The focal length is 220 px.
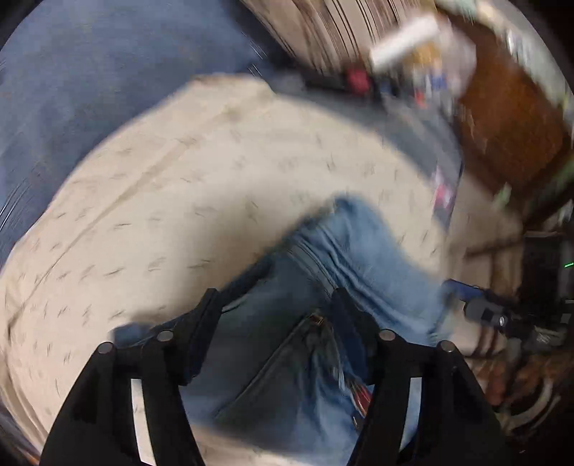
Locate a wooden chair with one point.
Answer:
[509, 118]

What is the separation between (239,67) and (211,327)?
0.470 m

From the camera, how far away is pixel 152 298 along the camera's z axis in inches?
7.24

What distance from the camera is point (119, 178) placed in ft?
0.773

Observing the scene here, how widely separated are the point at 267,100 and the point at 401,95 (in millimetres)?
312

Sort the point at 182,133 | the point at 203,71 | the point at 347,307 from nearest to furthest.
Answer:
the point at 347,307
the point at 182,133
the point at 203,71

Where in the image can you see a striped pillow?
(305, 28)

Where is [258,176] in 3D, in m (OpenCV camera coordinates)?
(-0.020, -0.064, 0.237)

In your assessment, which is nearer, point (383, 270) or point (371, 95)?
point (383, 270)

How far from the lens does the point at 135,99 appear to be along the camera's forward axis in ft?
0.851

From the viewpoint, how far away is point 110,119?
24.4cm

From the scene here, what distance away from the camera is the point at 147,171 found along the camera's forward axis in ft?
0.788

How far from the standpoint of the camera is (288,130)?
27.8 centimetres

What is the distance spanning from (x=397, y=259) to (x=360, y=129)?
212 millimetres

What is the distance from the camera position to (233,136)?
0.856 ft

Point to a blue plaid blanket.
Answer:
(89, 89)

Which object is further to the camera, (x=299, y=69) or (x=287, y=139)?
(x=299, y=69)

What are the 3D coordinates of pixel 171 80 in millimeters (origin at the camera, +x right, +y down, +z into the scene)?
(-185, -271, 287)

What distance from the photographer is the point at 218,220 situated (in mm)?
218

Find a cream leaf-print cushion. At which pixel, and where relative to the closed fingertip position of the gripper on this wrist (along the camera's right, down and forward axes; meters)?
(179, 214), offset (-0.104, -0.055, 0.090)

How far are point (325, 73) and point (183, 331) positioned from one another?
48.0 centimetres
